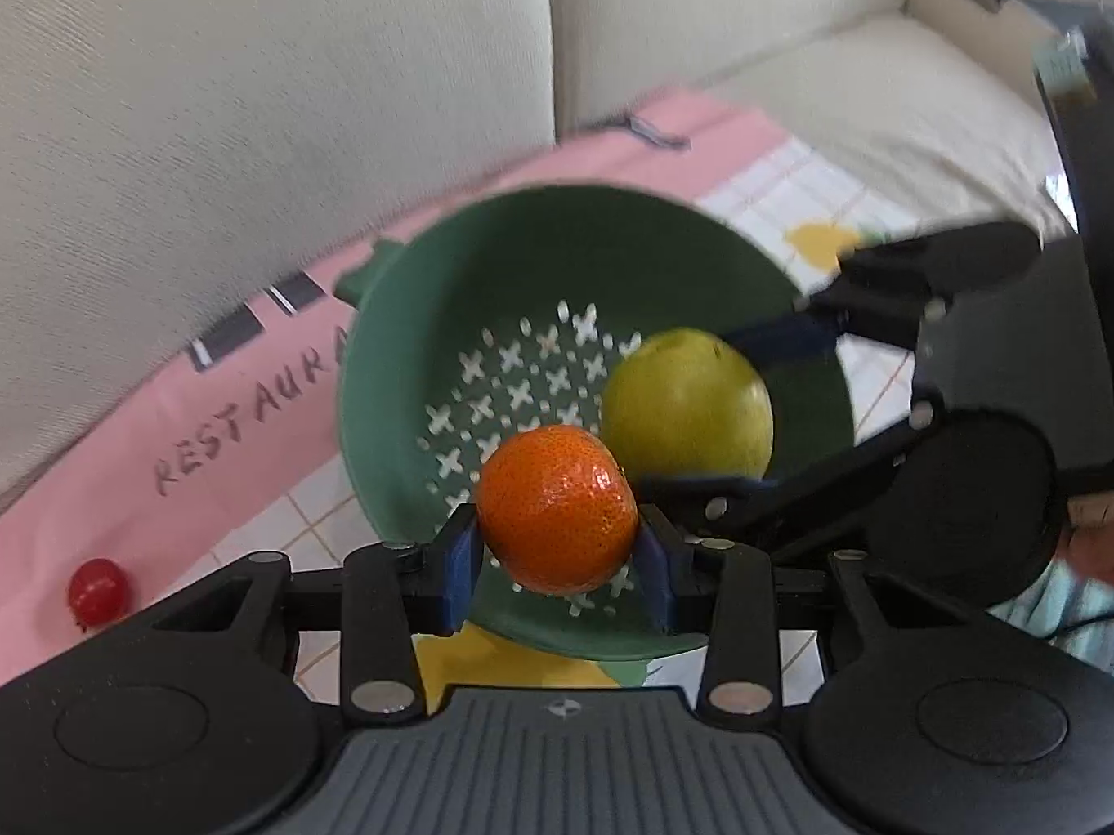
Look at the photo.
If some code reports x(the green colander) > x(the red tomato at pixel 100,594) for this photo, which way across the image, left or right, does its x-axis run?
1. left
2. right
2
Which side of the frame, right or left, would you cut away to lose the red tomato at pixel 100,594 while keeping the tangerine at pixel 553,498?
1. right
2. left
2
Is `depth(the tangerine at pixel 553,498) - depth(the green colander)` negative or positive?
1. negative
2. positive
1
